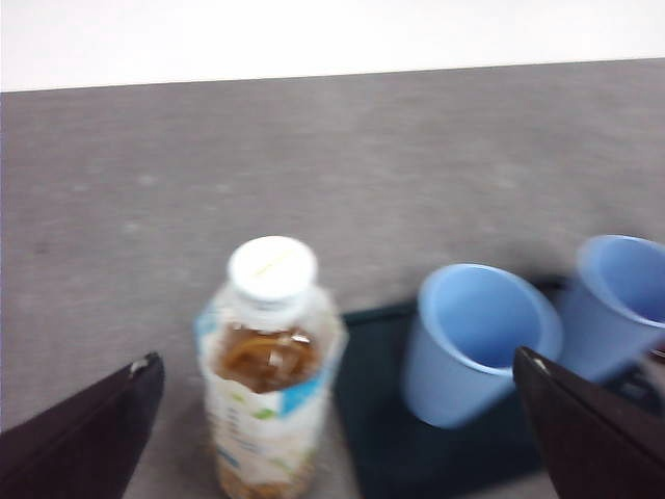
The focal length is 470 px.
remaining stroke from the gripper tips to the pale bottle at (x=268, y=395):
2 in
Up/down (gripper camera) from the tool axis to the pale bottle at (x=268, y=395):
Down
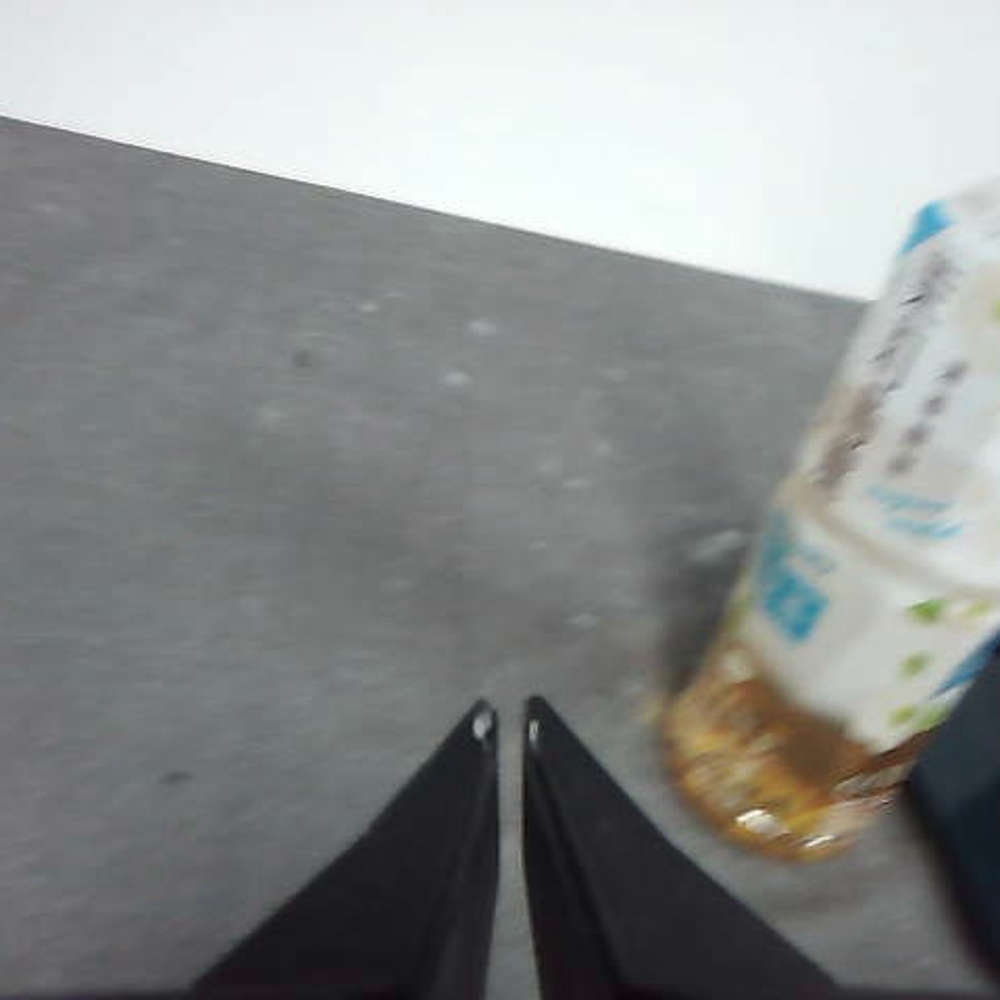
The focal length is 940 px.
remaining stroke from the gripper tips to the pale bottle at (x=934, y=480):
3 in
